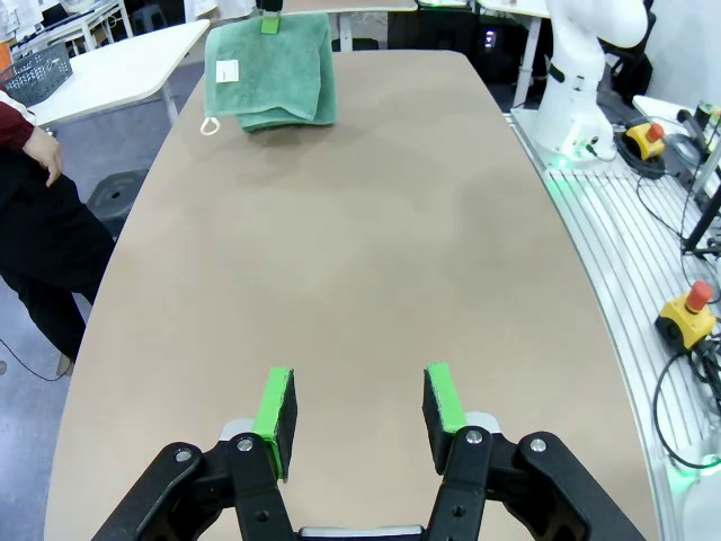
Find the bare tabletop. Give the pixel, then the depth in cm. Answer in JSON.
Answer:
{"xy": [361, 260], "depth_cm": 46.0}

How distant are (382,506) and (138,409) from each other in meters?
0.25

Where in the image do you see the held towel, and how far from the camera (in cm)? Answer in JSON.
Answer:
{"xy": [270, 69], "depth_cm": 51.3}

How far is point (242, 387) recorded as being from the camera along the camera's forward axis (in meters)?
0.37

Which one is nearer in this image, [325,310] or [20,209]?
[325,310]

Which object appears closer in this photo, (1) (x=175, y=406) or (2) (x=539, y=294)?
(1) (x=175, y=406)

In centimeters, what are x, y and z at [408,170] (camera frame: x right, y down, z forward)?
(6.9, -14.9, 55.6)

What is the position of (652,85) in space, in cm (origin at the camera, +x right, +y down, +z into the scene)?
(212.3, -138.9, 217.1)

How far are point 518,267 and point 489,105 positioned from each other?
382mm

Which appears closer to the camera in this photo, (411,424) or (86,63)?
(411,424)

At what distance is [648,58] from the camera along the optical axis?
211.1 cm

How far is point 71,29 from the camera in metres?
2.11

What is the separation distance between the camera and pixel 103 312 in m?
0.42

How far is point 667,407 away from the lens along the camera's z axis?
0.46 meters

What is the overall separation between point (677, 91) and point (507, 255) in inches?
108.61

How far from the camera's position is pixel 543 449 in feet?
0.32

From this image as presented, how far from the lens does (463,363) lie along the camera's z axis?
0.38m

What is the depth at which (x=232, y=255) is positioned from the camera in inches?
18.55

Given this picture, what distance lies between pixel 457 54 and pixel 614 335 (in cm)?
67.9
